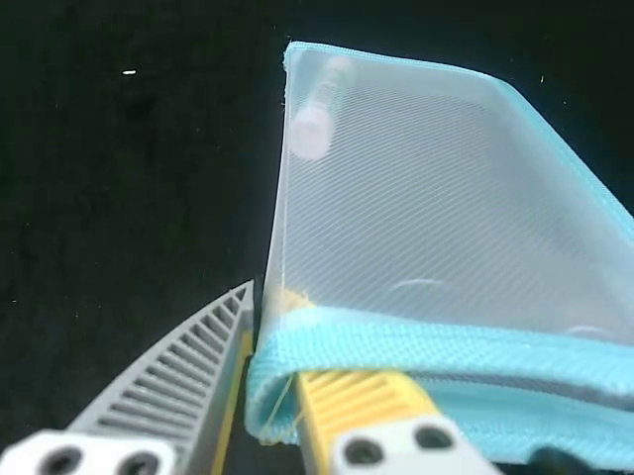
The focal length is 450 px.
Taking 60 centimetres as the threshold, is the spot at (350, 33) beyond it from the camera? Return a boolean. false
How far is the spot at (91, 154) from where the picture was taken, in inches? 10.4
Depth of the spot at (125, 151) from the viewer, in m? 0.265
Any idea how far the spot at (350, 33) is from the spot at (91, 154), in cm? 17.0
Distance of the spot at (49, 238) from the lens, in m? 0.261
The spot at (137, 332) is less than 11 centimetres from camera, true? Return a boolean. false
